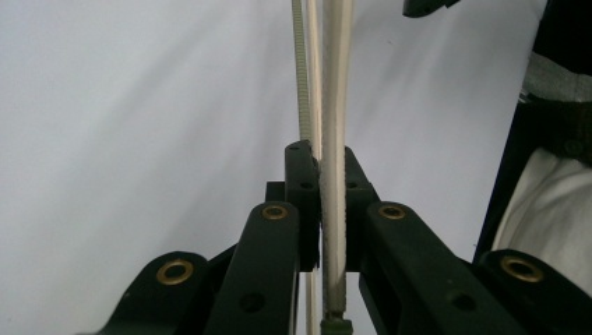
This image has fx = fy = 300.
Prompt: Who's closer to the camera, the spot at (154, 189) or the pale bar at (334, 140)?
Options: the spot at (154, 189) | the pale bar at (334, 140)
Response: the pale bar at (334, 140)

Prompt: Quick one: the spot at (99, 46) or the spot at (145, 243), which is farther out from the camera?
Options: the spot at (145, 243) | the spot at (99, 46)
Response: the spot at (99, 46)

Prompt: What's farther from the viewpoint: the spot at (23, 77) or the spot at (383, 71)?
Options: the spot at (23, 77) | the spot at (383, 71)
Response: the spot at (383, 71)

Prompt: Estimate how far from the lens the spot at (130, 24) is.
Options: 206 mm | 137 mm
Response: 206 mm

Prompt: Please compute the straight-line distance between the pale bar at (334, 140) and the spot at (383, 71).
Options: 192 mm | 124 mm
Response: 192 mm

Prompt: Next, the distance between the spot at (23, 77) and the spot at (238, 208).
Options: 69 mm | 151 mm
Response: 151 mm

